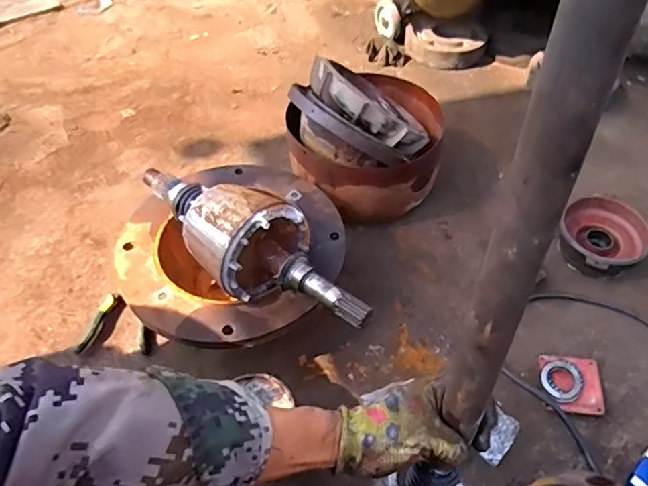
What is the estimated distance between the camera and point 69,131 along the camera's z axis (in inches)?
50.17

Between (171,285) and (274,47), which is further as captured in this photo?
(274,47)

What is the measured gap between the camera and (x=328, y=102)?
0.93m

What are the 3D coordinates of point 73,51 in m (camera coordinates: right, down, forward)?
(-0.705, -0.545, 1.505)

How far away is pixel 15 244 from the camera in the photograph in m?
1.03

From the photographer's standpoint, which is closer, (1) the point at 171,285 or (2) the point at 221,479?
(2) the point at 221,479

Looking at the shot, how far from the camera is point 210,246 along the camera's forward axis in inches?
29.51

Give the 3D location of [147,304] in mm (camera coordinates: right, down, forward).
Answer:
(-266, 96, 776)

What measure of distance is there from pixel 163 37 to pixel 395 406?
4.751 ft

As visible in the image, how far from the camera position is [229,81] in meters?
1.39

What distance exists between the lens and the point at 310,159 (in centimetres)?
94.7

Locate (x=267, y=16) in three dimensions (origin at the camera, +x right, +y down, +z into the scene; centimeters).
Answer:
(-16.9, -71.7, 160.3)

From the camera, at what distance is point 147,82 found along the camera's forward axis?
4.557 feet

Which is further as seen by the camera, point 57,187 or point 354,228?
point 57,187

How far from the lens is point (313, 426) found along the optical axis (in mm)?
411

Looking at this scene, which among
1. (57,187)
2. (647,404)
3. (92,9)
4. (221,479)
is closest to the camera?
(221,479)

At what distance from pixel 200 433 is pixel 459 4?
1.30m

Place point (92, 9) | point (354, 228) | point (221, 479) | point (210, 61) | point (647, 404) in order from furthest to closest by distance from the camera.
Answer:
point (92, 9) → point (210, 61) → point (354, 228) → point (647, 404) → point (221, 479)

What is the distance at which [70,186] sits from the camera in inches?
45.69

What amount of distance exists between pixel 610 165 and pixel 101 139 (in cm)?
121.7

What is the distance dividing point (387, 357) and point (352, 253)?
9.00 inches

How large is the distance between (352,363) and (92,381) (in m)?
0.53

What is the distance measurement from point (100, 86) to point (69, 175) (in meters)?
0.37
